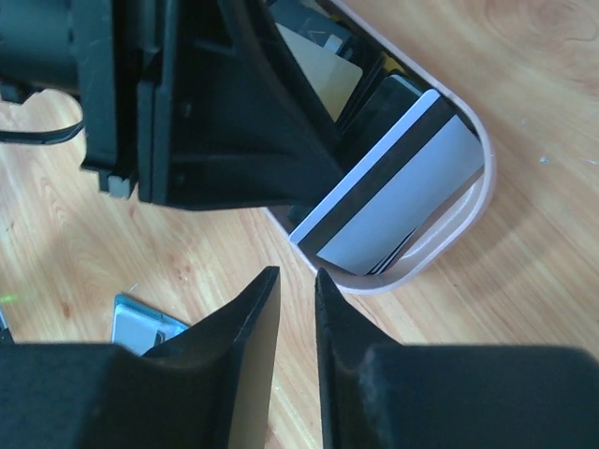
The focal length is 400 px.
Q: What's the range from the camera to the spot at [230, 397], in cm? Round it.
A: approx. 6 cm
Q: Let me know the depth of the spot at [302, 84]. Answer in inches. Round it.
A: approx. 7 in
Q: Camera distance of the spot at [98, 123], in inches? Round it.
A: approx. 5 in
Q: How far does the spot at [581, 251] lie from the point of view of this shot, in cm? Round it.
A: approx. 17 cm
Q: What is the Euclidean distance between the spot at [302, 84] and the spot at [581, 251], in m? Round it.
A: approx. 0.14 m
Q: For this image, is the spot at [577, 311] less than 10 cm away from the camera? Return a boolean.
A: false
